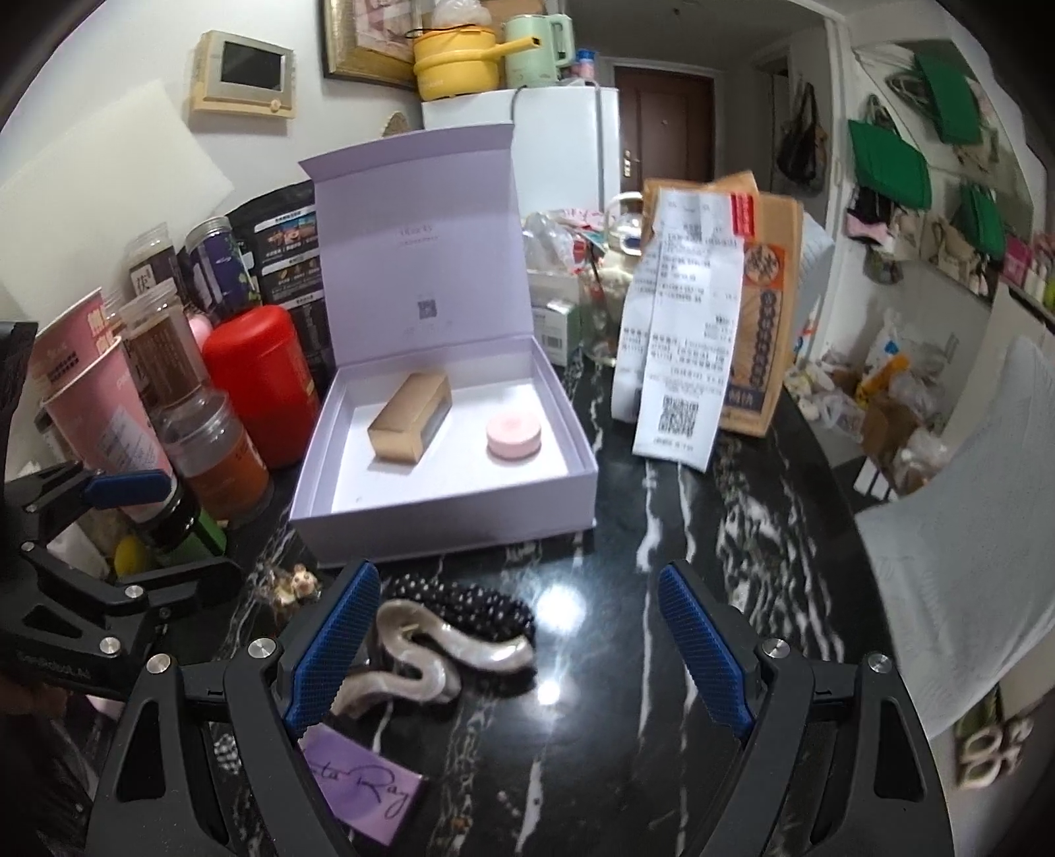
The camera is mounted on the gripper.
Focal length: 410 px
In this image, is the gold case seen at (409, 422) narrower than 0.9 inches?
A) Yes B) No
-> B
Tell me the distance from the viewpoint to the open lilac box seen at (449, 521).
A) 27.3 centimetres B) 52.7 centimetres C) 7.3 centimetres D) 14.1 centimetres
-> A
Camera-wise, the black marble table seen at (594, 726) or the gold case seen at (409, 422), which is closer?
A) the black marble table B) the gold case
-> A
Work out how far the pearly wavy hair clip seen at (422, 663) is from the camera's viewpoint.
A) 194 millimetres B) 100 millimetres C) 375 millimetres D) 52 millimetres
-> A
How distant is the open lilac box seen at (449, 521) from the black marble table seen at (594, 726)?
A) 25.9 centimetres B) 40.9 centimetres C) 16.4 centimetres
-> C
